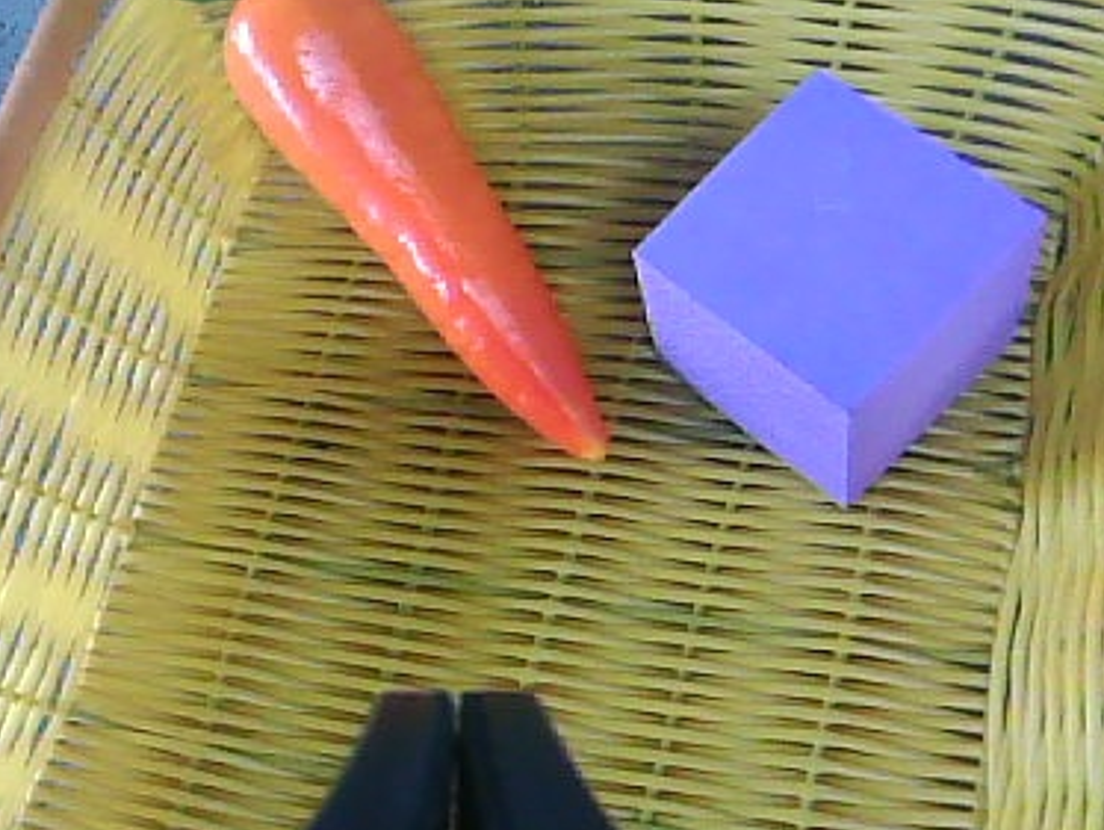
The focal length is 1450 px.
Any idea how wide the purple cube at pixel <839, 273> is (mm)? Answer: 77mm wide.
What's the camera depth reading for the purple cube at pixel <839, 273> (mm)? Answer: 300mm, roughly.
